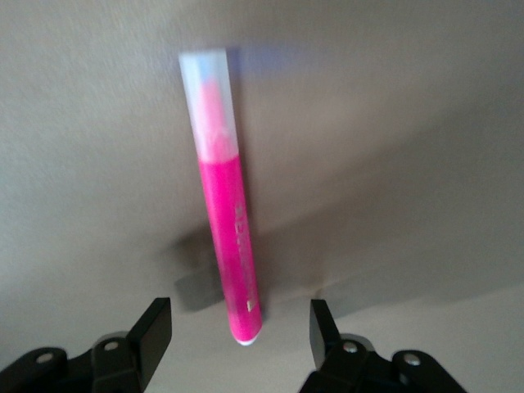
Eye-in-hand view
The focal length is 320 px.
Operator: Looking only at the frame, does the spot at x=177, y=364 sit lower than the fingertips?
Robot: yes
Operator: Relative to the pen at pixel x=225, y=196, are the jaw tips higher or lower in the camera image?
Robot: lower
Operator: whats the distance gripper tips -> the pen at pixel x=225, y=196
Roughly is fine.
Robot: 7 centimeters
